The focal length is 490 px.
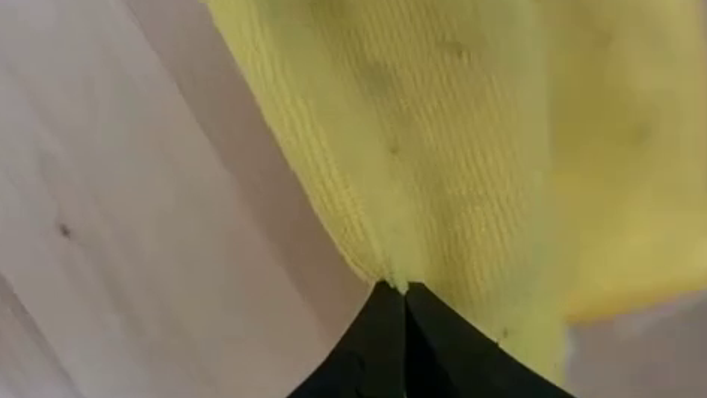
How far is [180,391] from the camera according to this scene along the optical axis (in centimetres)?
18.4

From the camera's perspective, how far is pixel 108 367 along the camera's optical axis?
18.4 centimetres

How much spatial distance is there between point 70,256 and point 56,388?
0.169 ft

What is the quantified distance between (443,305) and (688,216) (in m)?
0.133

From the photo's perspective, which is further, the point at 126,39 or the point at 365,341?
the point at 126,39

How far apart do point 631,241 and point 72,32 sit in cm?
21.4

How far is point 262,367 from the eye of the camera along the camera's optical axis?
0.183m

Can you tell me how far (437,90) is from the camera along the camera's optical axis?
12.1 centimetres

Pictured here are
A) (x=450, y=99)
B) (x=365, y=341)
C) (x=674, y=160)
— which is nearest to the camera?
(x=365, y=341)

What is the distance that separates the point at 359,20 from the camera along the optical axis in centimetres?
12.0

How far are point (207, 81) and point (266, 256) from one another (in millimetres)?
67

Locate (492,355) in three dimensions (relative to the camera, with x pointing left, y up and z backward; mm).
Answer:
(-20, -23, -69)

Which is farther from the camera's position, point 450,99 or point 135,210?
point 135,210

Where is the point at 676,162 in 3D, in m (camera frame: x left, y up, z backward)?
(-0.115, 0.013, -0.171)

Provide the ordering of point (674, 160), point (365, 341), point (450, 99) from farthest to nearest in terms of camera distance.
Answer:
point (674, 160), point (450, 99), point (365, 341)

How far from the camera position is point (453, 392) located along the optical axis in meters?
0.064

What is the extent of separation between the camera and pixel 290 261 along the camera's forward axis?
0.182m

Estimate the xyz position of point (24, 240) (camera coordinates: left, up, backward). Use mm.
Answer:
(122, -15, -183)

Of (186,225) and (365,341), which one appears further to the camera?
(186,225)

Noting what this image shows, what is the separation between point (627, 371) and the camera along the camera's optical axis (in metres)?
0.182

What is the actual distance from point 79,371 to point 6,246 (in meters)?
0.054

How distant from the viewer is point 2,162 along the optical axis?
182 mm

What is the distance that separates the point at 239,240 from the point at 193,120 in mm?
47
